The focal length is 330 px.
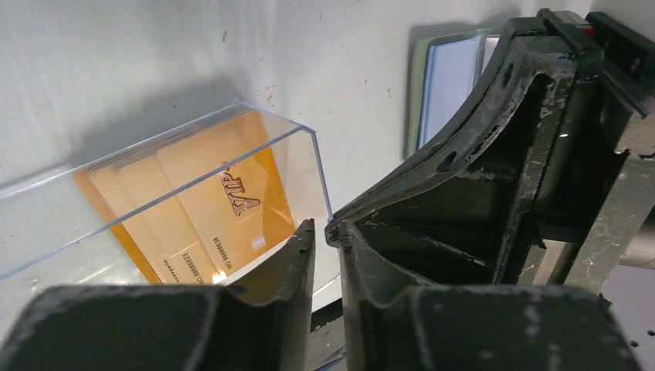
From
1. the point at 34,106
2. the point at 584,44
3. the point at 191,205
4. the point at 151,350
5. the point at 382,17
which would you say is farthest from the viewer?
the point at 382,17

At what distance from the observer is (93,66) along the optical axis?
0.448 feet

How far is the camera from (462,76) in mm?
279

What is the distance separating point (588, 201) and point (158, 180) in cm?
17.2

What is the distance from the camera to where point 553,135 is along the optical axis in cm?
8.9

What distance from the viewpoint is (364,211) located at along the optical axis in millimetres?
146

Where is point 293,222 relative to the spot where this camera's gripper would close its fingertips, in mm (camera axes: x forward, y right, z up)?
(68, -22, -5)

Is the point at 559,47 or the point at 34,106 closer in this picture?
the point at 559,47

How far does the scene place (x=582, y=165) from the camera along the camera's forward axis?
91 millimetres

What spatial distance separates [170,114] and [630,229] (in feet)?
0.59

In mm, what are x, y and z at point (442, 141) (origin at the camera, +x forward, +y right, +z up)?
(128, 44, 17)

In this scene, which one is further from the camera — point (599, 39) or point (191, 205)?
point (191, 205)

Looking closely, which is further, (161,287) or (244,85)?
(244,85)

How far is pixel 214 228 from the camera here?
0.18m

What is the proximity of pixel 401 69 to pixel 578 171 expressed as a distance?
17.5 centimetres

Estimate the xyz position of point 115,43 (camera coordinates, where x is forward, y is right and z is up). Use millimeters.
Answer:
(138, -90, 60)

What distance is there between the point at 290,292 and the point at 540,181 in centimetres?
7.9

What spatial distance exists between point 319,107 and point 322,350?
23.3cm

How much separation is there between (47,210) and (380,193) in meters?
0.15

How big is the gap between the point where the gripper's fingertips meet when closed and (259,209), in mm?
59

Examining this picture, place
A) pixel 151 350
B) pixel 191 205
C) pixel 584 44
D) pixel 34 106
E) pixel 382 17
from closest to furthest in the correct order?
1. pixel 151 350
2. pixel 584 44
3. pixel 34 106
4. pixel 191 205
5. pixel 382 17

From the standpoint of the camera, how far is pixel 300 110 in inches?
8.11

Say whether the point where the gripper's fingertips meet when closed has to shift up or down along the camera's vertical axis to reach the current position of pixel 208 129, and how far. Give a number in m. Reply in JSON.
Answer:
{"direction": "up", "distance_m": 0.047}

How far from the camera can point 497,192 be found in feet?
0.38

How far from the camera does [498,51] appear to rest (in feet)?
0.38

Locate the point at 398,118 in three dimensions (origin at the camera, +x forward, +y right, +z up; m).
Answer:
(0.264, 0.054, 0.053)

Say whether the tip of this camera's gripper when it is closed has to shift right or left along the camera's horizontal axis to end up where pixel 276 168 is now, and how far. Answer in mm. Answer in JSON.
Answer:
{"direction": "left", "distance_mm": 29}
